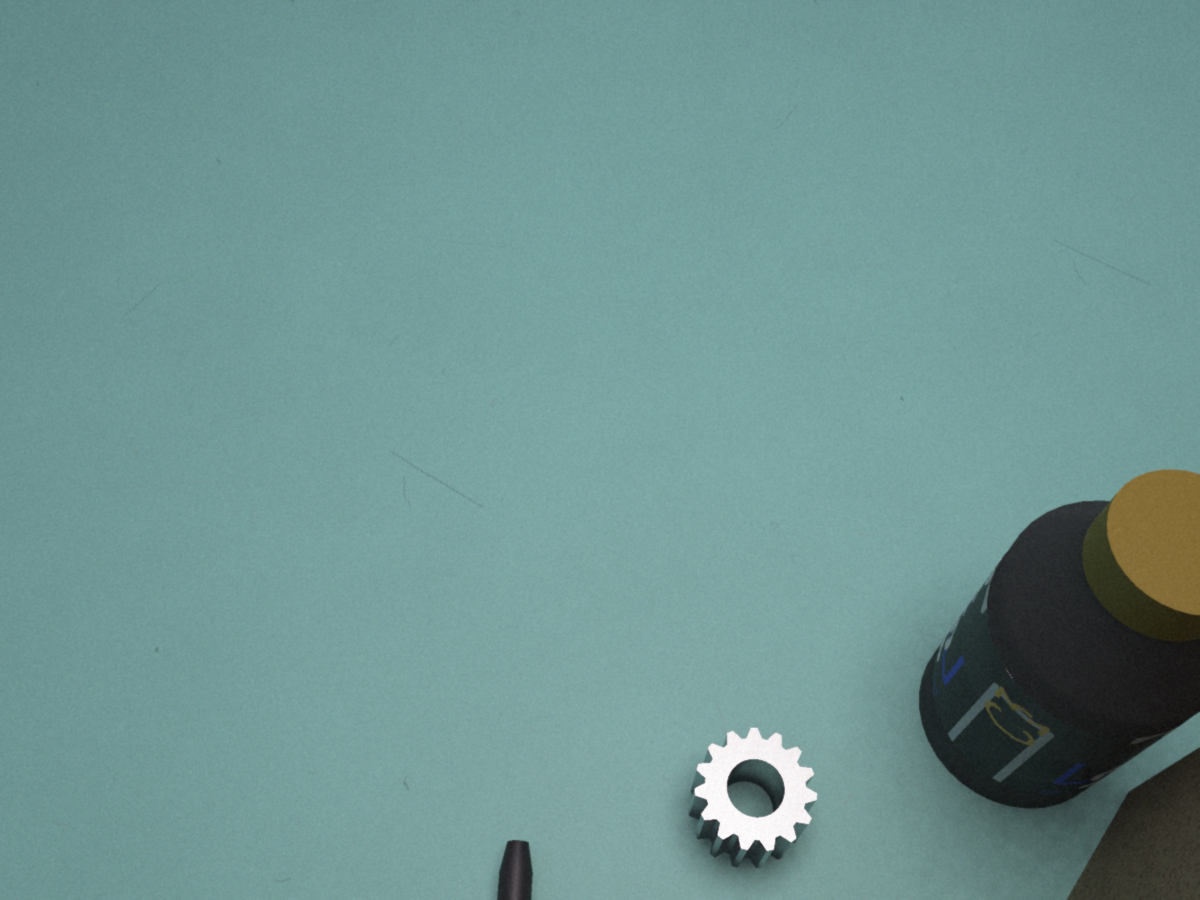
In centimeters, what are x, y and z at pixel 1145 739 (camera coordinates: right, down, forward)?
(11.4, 6.0, 25.0)

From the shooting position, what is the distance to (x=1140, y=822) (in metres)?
0.274

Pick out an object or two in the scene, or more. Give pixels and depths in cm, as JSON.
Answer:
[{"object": "gear", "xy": [763, 773], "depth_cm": 29.4}]

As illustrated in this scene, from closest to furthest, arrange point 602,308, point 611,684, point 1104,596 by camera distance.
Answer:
point 1104,596
point 611,684
point 602,308

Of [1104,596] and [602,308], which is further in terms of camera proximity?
[602,308]

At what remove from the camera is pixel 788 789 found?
0.283m

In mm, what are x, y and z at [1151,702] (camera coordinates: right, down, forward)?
(108, 50, 236)

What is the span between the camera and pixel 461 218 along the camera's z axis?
396 millimetres

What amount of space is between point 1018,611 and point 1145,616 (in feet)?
0.095

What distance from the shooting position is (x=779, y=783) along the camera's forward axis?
0.289 m

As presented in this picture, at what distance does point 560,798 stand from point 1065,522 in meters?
0.140

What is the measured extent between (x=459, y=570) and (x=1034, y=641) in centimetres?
15.6

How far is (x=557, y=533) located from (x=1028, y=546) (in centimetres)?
13.4

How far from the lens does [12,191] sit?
40.0 cm

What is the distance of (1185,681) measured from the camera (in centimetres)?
23.4

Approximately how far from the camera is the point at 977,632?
26.7 cm

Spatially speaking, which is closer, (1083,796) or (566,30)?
(1083,796)

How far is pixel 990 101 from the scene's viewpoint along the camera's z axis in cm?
42.3
